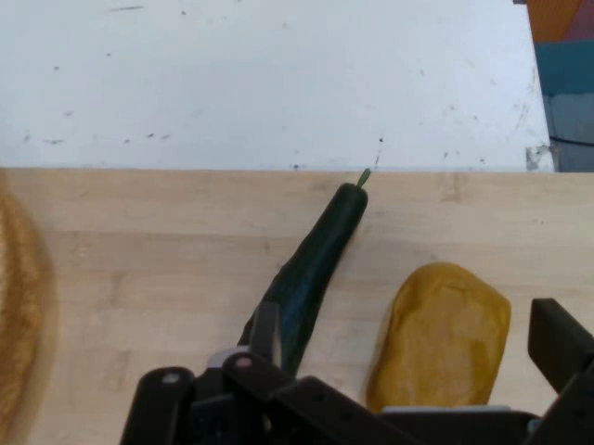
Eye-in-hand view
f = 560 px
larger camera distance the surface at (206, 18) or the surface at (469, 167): the surface at (206, 18)
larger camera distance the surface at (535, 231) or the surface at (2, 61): the surface at (2, 61)
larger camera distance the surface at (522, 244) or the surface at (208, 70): the surface at (208, 70)
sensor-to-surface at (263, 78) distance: 16.1 inches
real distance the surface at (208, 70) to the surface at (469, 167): 7.9 inches
